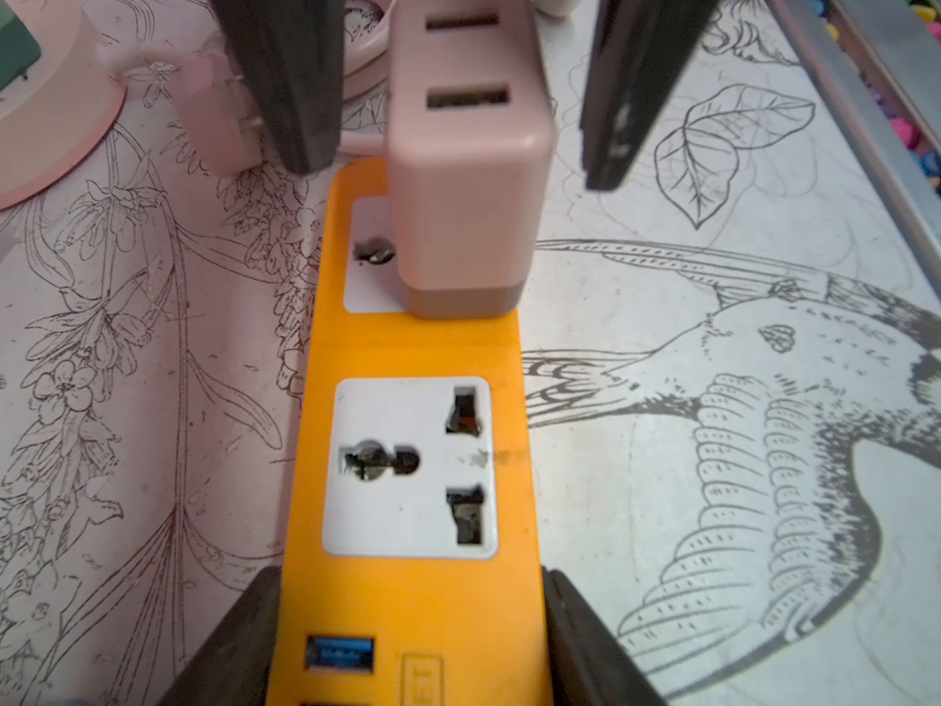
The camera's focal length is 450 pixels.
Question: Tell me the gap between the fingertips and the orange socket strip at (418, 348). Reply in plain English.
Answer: The orange socket strip at (418, 348) sits 49 millimeters from the gripper's fingertips.

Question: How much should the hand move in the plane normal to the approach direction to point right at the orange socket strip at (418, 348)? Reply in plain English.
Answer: To center the orange socket strip at (418, 348) on the tool axis, the gripper moves 1 millimeter right and 40 millimeters up.

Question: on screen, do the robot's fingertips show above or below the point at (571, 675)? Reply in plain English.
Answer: In the image, the robot's fingertips are above the point at (571, 675).

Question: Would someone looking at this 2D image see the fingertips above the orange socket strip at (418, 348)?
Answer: No.

